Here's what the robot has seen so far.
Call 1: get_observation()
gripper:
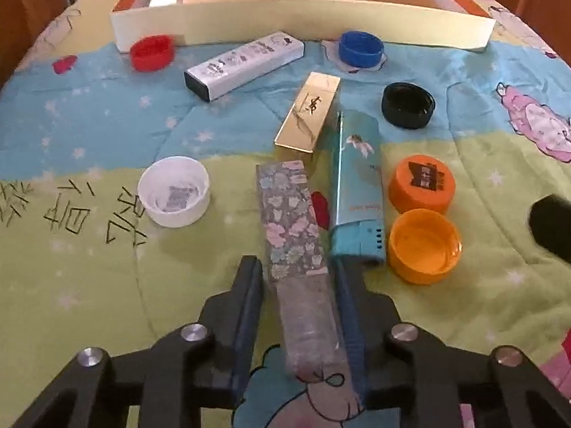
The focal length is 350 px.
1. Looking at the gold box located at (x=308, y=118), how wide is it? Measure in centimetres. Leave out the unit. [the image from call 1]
1.7
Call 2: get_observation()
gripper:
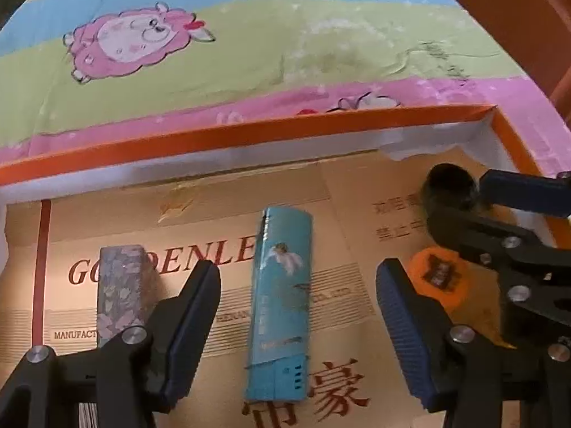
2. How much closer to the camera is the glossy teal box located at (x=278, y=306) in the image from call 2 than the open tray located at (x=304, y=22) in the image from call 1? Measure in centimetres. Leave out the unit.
10.2
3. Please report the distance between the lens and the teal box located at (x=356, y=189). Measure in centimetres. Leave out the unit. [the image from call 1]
14.2
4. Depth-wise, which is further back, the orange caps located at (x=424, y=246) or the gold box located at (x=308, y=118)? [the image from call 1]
gold box
